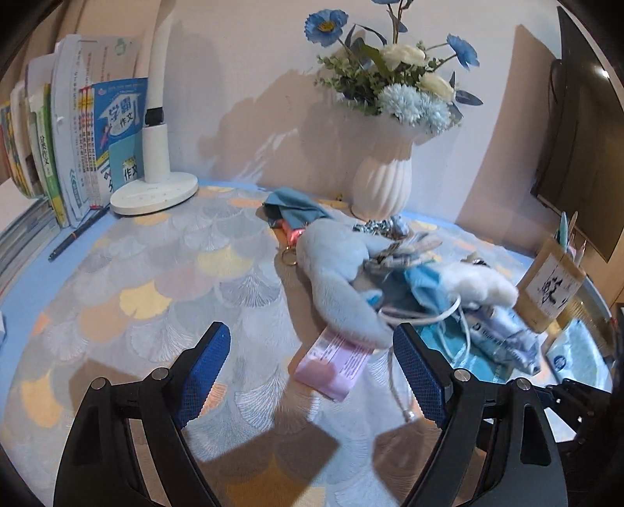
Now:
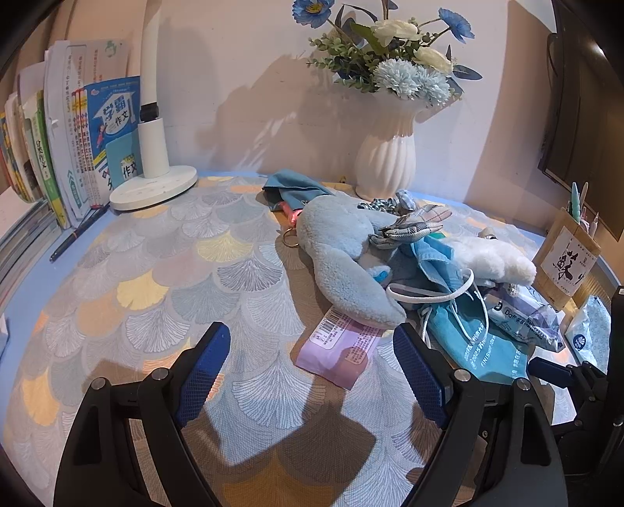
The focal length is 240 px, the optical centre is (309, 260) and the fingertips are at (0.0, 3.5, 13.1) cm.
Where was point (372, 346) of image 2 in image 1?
[363, 364]
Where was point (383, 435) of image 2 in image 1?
[370, 442]
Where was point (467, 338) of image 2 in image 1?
[449, 357]
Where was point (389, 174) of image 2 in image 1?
[385, 196]
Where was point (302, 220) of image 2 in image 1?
[302, 243]
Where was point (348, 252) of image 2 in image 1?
[343, 275]
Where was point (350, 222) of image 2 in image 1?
[346, 248]
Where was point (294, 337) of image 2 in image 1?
[292, 352]
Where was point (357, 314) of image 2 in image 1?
[351, 335]
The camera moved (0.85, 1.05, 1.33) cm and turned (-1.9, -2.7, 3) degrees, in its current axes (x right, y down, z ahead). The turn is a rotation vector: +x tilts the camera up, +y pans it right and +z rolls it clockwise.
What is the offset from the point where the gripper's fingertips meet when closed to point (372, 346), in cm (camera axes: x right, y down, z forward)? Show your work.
In image 1: (363, 364)
Lens distortion: small
With the camera's turn undone = (363, 364) rotated by (1.9, 2.7, -3) degrees = (379, 353)
Disparity in x = 379 - 372 = 7 px, too small to triangulate
Depth by eye ≈ 13.6 cm
Right of the camera ≈ 3.8 cm
Down from the camera ≈ 5.3 cm
From the fingertips = (right, down, depth) - fingertips = (3.8, 5.3, 13.6) - (0.0, 3.5, 13.1) = (3.8, 1.8, 0.5) cm
Between the fingers? no
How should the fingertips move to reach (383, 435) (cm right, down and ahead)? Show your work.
In image 1: (370, 442)
Lens distortion: too large to triangulate
Depth by eye ≈ 10.9 cm
Right of the camera ≈ 4.4 cm
Down from the camera ≈ 10.3 cm
From the fingertips = (right, down, depth) - fingertips = (4.4, 10.3, 10.9) - (0.0, 3.5, 13.1) = (4.4, 6.8, -2.2) cm
Between the fingers? no
